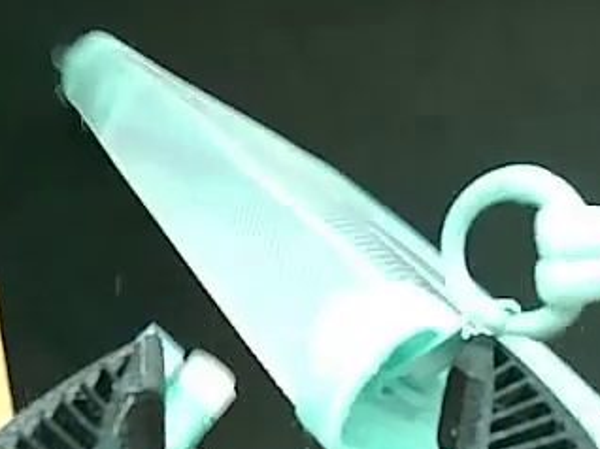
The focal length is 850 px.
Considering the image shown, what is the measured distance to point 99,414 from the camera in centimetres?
10.7

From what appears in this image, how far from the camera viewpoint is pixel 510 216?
345 mm

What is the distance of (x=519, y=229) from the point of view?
1.122 ft

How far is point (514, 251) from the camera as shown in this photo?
33.9cm

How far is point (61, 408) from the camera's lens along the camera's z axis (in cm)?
10.4

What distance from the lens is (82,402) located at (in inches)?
4.26

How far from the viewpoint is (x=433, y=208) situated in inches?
14.00

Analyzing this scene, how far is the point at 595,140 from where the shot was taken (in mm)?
348
